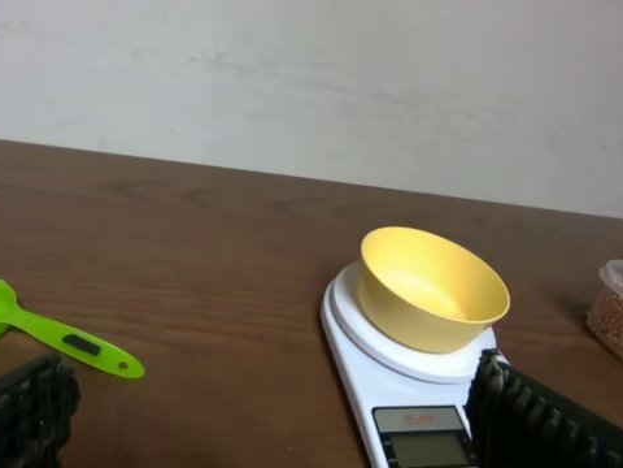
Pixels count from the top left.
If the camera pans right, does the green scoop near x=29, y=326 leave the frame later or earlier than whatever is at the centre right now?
earlier
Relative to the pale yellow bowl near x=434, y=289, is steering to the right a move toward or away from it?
toward
